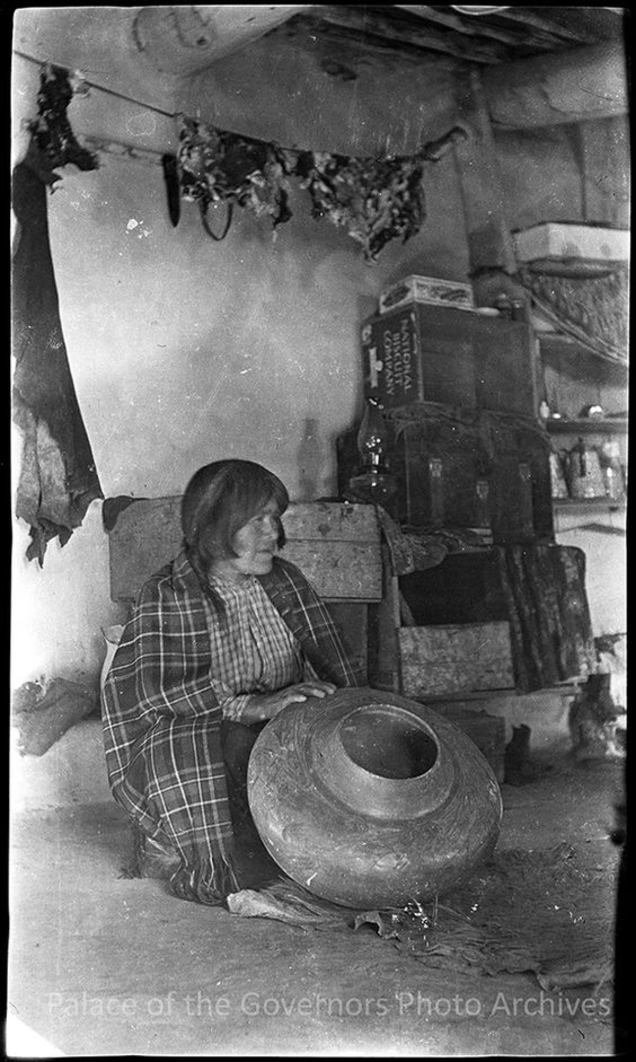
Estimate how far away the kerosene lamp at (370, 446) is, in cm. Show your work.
Opposite edges: (377, 399), (360, 501)
True span ~ 36.0 cm
Span in the image = sqrt((377 - 360)**2 + (501 - 399)**2) = 103 px
Focal length ~ 1020 px
Distance = focal length * true span / span in the image = 1020 * 36.0 / 103 = 356.5 cm
